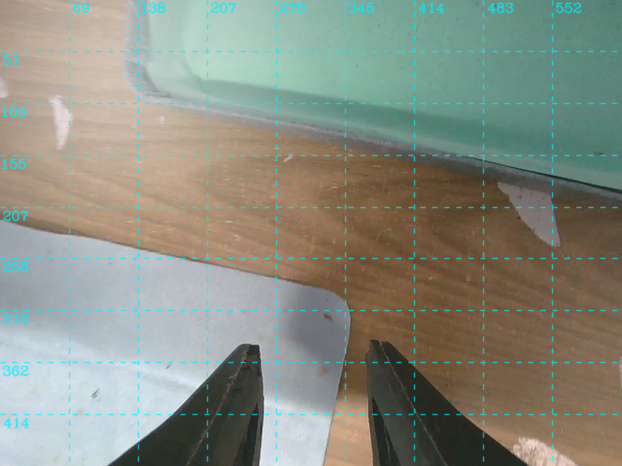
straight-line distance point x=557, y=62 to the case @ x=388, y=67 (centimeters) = 4
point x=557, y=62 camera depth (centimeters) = 9
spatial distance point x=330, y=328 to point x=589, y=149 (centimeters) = 8
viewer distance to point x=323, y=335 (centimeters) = 11
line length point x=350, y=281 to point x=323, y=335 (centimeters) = 2
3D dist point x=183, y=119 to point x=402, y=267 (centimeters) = 7
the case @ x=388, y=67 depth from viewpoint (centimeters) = 10
